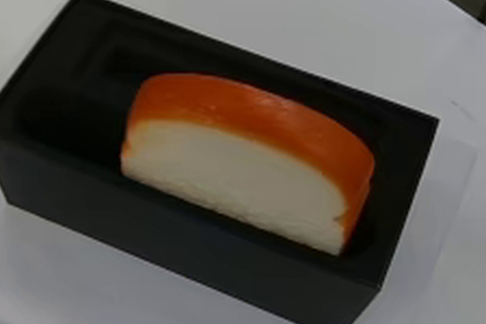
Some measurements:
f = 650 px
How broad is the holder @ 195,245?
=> 4.5 inches
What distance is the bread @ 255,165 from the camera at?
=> 9.7 inches
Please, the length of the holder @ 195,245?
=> 7.5 inches
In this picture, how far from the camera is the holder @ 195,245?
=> 12.1 inches
